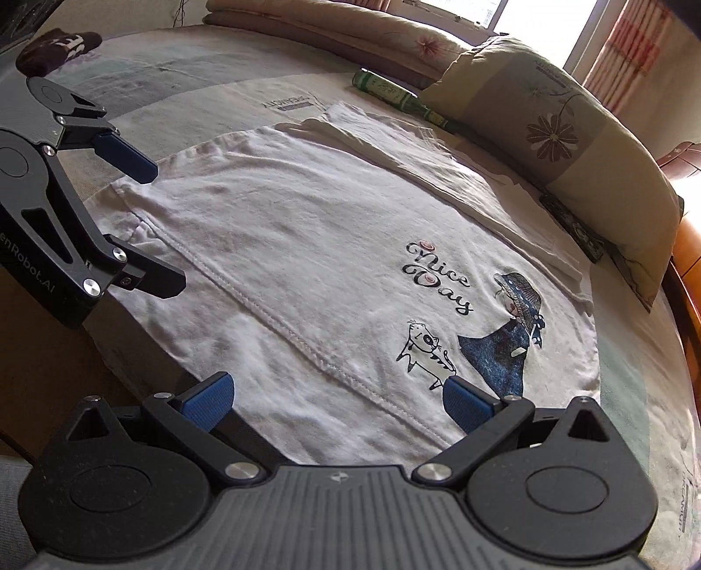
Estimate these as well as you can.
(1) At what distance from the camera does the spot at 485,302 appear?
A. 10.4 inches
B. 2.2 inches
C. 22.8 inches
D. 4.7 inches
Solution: A. 10.4 inches
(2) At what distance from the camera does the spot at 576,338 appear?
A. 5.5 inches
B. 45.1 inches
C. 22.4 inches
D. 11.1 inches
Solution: D. 11.1 inches
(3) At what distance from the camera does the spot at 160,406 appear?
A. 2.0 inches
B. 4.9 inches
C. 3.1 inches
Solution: C. 3.1 inches
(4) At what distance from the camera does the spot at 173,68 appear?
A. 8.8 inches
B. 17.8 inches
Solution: B. 17.8 inches
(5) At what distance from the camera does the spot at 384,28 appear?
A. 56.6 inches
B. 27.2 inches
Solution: B. 27.2 inches
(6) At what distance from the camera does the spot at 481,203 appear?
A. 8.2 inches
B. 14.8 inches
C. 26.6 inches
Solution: B. 14.8 inches
